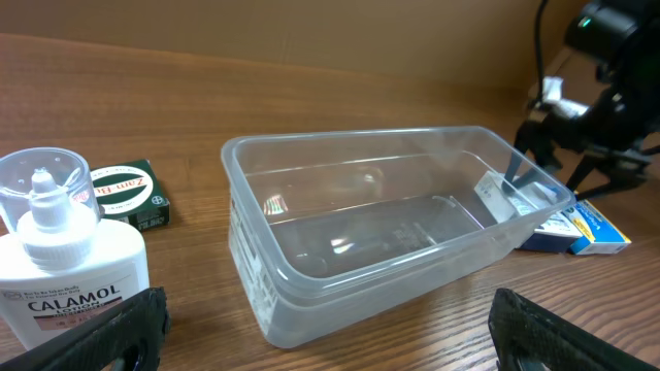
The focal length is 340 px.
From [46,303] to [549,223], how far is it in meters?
0.45

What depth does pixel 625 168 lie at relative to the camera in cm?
34.6

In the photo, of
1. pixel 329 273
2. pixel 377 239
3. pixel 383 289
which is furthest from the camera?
pixel 377 239

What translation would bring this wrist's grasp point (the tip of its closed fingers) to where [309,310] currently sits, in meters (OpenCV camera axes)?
(-0.011, 0.037, 0.095)

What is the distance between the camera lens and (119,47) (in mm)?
503

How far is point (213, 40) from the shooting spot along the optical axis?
55.6cm

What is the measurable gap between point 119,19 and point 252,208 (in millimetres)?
472

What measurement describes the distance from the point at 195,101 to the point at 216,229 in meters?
0.23

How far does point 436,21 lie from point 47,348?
78.5 cm

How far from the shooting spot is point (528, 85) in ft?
3.14

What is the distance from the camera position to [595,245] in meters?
0.41

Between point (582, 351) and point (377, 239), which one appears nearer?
point (582, 351)

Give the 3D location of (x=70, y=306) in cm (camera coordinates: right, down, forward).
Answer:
(-11.9, 5.5, 15.1)

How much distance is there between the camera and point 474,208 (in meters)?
0.41

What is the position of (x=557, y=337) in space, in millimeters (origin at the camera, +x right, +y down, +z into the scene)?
(46, 31, 68)

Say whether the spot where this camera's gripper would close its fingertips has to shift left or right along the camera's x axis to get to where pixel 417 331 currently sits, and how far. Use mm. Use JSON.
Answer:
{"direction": "right", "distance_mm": 72}

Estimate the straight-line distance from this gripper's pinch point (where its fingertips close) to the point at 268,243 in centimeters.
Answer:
8.7

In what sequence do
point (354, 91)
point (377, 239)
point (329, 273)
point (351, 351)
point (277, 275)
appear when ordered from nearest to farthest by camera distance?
1. point (277, 275)
2. point (351, 351)
3. point (329, 273)
4. point (377, 239)
5. point (354, 91)

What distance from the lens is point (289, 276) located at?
0.545 ft

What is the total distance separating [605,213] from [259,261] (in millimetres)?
592

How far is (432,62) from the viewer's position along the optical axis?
0.77 meters

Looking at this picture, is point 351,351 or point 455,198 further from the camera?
point 455,198

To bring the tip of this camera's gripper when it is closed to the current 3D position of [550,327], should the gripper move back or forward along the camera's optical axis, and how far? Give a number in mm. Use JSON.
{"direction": "back", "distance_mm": 25}

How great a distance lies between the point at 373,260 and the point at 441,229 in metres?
0.11

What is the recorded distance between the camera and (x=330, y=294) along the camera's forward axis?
17.3 cm

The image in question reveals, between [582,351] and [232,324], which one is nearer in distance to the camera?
[582,351]

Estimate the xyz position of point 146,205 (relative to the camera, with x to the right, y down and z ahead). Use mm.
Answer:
(-146, 15, 264)
